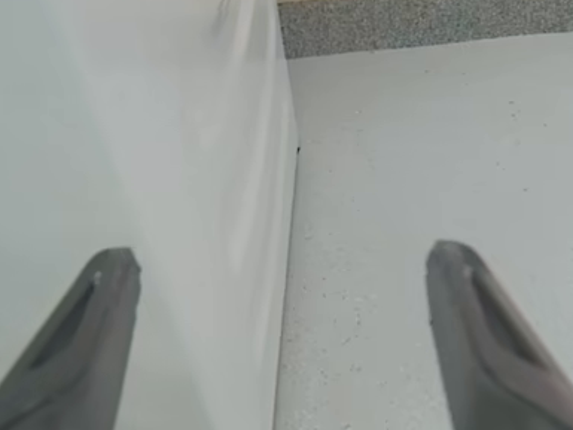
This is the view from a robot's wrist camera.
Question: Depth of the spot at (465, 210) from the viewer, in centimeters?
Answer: 72.0 cm.

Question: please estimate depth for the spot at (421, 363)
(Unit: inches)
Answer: 23.4 in.

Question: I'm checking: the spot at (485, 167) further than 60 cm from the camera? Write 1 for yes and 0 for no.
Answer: 1

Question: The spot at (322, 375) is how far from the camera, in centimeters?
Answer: 60.1 cm.

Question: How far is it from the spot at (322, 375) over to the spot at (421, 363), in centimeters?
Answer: 7.9 cm.

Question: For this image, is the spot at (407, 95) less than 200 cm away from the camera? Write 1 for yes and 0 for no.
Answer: 1

